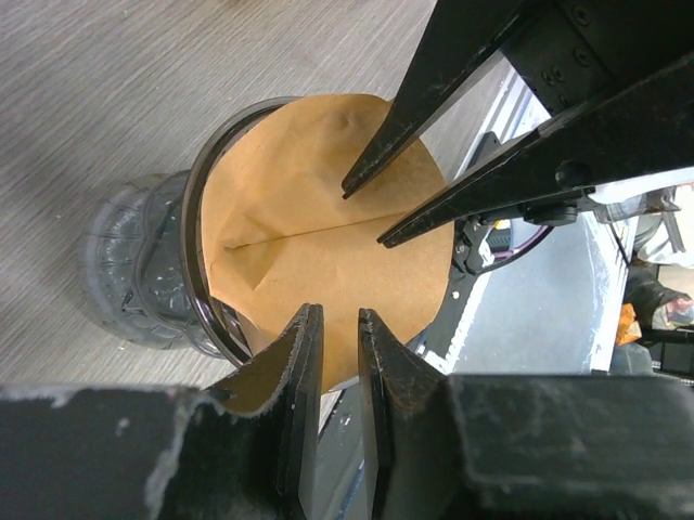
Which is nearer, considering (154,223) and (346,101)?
(346,101)

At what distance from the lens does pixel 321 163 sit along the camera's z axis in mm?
162

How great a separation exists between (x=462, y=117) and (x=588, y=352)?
0.513 m

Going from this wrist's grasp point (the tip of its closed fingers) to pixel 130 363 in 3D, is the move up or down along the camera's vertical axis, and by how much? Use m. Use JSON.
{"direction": "down", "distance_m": 0.045}

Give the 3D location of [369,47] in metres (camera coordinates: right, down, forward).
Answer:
(0.021, -0.216, 0.425)

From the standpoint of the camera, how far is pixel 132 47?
0.274 metres

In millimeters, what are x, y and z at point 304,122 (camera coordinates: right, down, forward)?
(-15, -47, 143)

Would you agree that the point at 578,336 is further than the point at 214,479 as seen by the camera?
Yes

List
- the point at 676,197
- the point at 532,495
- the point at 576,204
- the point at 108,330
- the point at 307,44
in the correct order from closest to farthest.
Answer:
the point at 532,495
the point at 108,330
the point at 307,44
the point at 576,204
the point at 676,197

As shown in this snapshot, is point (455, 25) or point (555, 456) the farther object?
point (455, 25)

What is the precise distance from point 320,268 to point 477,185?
0.077m

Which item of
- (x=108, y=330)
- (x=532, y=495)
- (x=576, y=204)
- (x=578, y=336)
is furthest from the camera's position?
(x=578, y=336)

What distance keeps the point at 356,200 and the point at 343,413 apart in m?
0.256

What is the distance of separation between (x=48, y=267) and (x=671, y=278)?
5.046 metres

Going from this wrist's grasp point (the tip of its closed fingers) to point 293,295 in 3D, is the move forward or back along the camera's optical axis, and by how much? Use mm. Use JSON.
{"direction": "forward", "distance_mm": 30}

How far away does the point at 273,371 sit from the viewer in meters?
0.088

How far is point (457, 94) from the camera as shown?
0.411 feet

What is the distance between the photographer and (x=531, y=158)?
113 millimetres

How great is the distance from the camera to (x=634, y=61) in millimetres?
96

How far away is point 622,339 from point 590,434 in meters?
3.475

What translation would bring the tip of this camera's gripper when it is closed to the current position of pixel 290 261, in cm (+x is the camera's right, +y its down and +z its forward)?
(-2.2, -1.8, 3.4)

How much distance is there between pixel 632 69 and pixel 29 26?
11.67 inches

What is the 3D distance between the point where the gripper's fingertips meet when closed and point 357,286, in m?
0.029

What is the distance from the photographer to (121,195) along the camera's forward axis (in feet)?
0.816

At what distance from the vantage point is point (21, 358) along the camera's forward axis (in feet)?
0.746

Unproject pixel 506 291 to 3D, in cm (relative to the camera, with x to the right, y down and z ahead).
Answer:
(21.8, 4.1, 58.2)

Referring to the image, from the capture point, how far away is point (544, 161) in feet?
0.366
